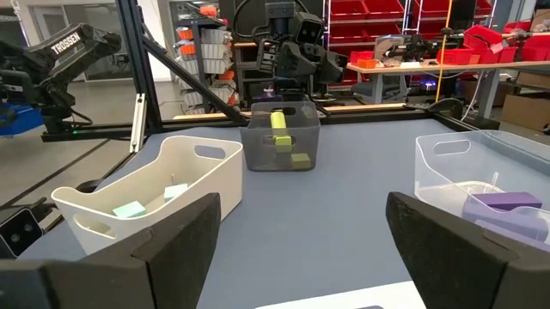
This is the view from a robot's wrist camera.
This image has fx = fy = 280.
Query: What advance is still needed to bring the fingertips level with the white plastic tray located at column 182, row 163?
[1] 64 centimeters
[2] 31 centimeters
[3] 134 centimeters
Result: [2] 31 centimeters
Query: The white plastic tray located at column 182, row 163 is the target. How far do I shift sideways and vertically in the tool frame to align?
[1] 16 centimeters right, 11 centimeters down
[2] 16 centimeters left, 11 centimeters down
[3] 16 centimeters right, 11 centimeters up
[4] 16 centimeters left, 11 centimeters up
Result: [2] 16 centimeters left, 11 centimeters down
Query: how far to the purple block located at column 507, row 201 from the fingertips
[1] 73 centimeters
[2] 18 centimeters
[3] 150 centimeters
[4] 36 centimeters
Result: [4] 36 centimeters
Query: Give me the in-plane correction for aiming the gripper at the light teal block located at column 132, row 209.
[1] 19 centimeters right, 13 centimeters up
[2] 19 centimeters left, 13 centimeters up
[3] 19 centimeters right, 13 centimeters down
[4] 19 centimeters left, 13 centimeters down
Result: [4] 19 centimeters left, 13 centimeters down
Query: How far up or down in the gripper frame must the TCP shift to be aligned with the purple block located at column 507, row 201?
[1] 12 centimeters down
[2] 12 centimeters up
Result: [1] 12 centimeters down
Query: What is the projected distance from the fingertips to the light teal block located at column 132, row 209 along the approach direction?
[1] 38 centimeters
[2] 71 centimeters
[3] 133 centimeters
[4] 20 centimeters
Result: [4] 20 centimeters
